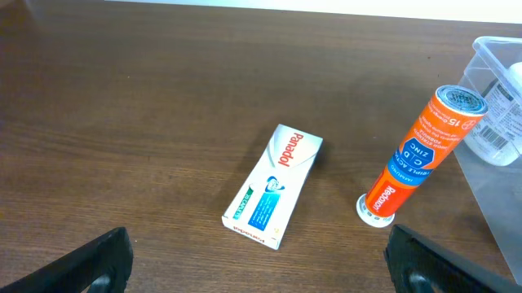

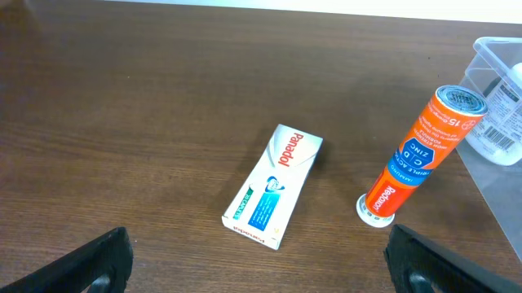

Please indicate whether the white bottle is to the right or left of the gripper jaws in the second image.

right

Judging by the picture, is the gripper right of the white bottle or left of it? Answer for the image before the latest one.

left

